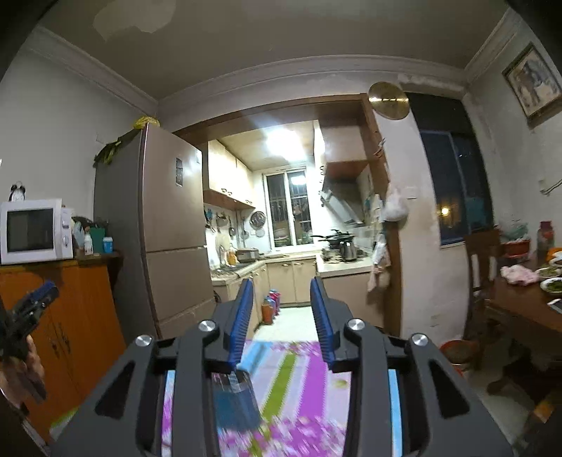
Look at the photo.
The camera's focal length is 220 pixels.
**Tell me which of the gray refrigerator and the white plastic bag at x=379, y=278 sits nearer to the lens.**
the gray refrigerator

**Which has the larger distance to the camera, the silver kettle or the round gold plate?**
the silver kettle

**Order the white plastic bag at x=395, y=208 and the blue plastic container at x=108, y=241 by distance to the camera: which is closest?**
the blue plastic container

